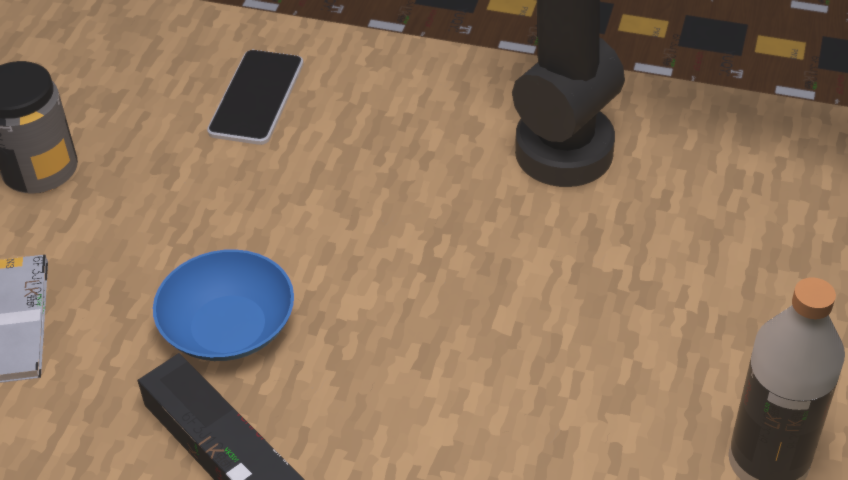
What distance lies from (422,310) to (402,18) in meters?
1.563

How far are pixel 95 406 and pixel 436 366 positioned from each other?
0.310m

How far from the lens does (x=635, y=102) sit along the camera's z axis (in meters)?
1.516

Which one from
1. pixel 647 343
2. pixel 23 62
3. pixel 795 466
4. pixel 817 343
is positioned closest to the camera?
pixel 817 343

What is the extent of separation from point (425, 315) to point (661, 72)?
147.5 centimetres

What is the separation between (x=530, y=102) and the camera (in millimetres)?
1380

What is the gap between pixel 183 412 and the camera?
1.202m

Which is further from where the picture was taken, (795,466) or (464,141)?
(464,141)

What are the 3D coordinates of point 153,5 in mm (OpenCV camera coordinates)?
(-320, -278, 1654)

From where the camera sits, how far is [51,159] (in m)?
1.415

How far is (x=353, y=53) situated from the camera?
62.39 inches

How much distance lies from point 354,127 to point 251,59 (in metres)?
0.160

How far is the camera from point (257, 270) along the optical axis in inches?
52.49

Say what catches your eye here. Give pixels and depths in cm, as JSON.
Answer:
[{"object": "bowl", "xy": [223, 304], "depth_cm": 133.0}, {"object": "phone", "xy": [256, 97], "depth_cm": 152.5}]

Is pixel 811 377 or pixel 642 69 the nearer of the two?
pixel 811 377

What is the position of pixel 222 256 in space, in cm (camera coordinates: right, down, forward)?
(-19.2, 1.6, 133.4)

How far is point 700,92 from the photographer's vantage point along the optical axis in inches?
60.03

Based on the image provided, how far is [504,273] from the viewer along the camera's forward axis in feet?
4.441
